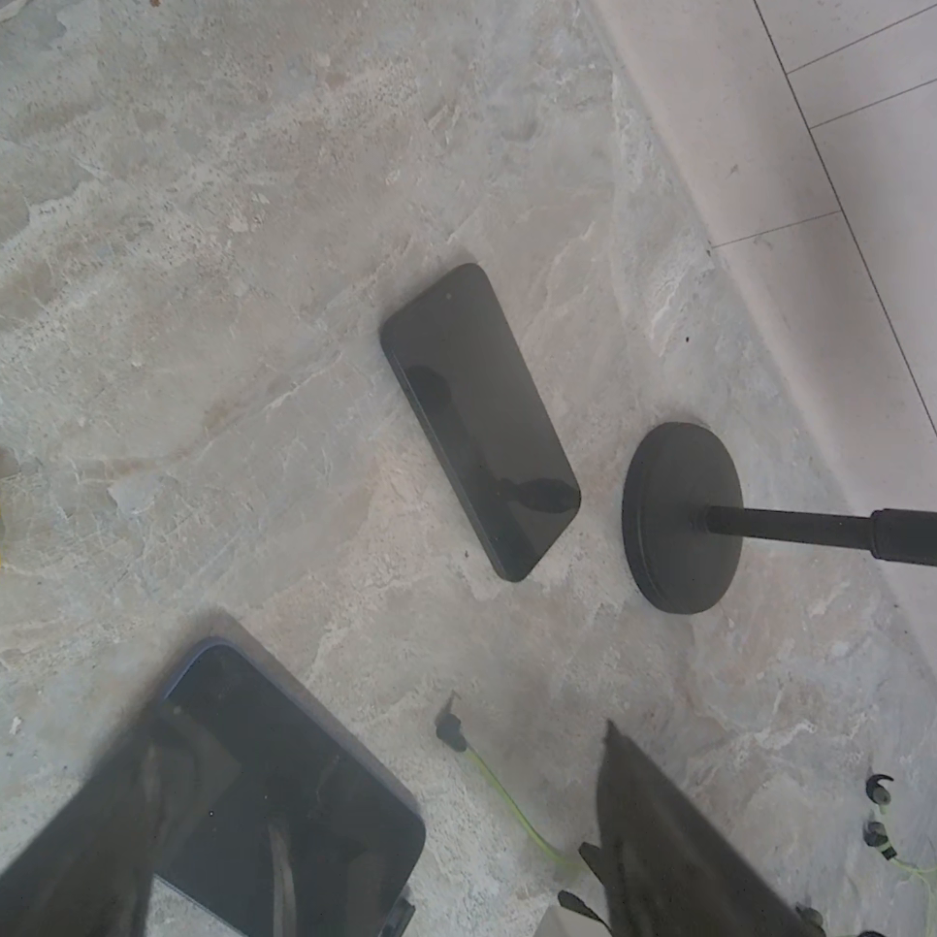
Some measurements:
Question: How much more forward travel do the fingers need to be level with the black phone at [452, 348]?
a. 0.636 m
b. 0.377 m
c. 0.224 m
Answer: c

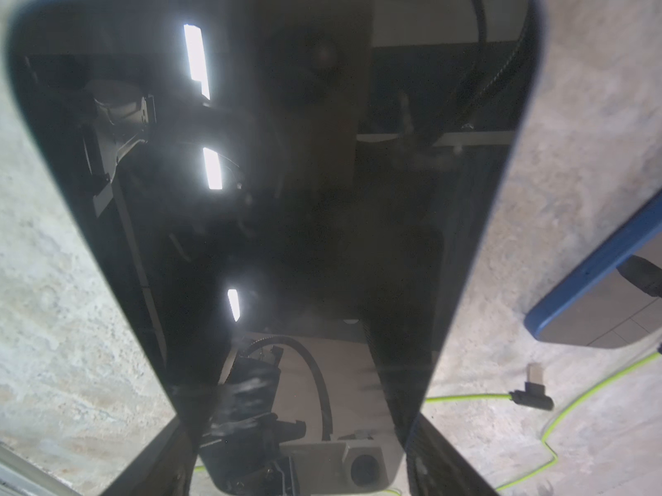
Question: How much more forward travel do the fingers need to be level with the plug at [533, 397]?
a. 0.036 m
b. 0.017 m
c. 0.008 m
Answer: a

